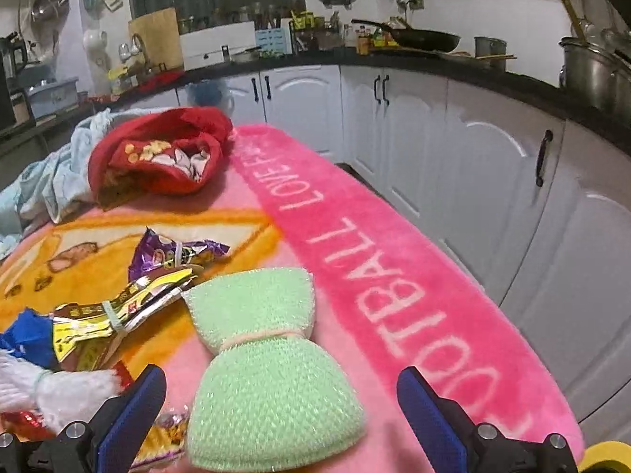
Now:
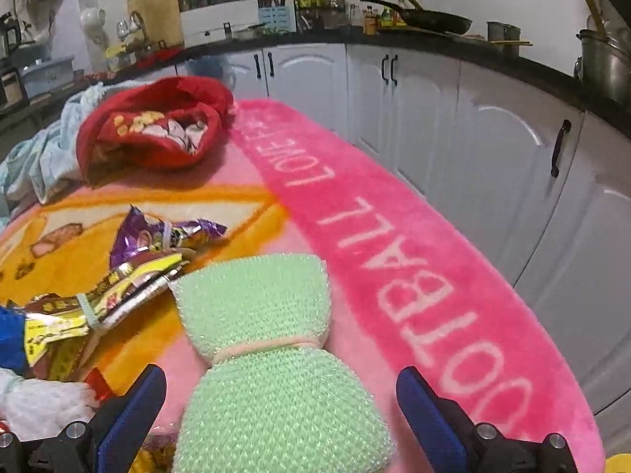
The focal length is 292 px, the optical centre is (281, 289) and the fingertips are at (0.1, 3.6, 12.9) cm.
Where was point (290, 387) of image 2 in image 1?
[279, 366]
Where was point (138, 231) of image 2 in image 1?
[153, 250]
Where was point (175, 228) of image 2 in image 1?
[185, 247]
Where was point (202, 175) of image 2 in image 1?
[206, 200]
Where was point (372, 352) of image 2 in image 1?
[351, 344]
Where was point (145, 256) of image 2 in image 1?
[160, 271]
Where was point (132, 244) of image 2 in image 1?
[148, 260]
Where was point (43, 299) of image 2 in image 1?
[67, 307]
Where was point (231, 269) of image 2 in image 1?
[233, 280]
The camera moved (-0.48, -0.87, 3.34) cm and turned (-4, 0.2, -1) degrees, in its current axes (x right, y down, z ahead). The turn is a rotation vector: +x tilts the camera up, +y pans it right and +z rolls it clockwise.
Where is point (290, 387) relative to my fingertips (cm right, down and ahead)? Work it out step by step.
In image 1: (279, 366)
Lens distortion: small
Corrected for the turn = (279, 366) rotated by (4, -0.2, 1) degrees = (277, 345)
Shift in y = 345 − 387 = -42 px
Pixels from centre = 345 − 289 = 56 px
Depth = (focal length × move down − pixels from centre × move ahead) / shift = (292 × (-0.87) − 56 × 3.34) / (-42) = (-254.04 − 187.04) / (-42) = -441.08 / (-42) = 10.5 cm
Right of the camera ≈ 0.3 cm
Down from the camera ≈ 3.7 cm
From the fingertips = (right, down, depth) − fingertips = (0.3, 3.7, 10.5) − (0.1, 3.6, 12.9) = (0.2, 0.1, -2.4) cm
Between the fingers? yes
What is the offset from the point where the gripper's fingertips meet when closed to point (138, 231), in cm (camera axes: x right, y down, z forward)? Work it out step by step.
In image 1: (153, 250)
Lens distortion: too large to triangulate
Depth ≈ 18.1 cm
Right of the camera ≈ -9.8 cm
Down from the camera ≈ -3.9 cm
From the fingertips = (right, down, depth) − fingertips = (-9.8, -3.9, 18.1) − (0.1, 3.6, 12.9) = (-9.9, -7.5, 5.2) cm
Between the fingers? no
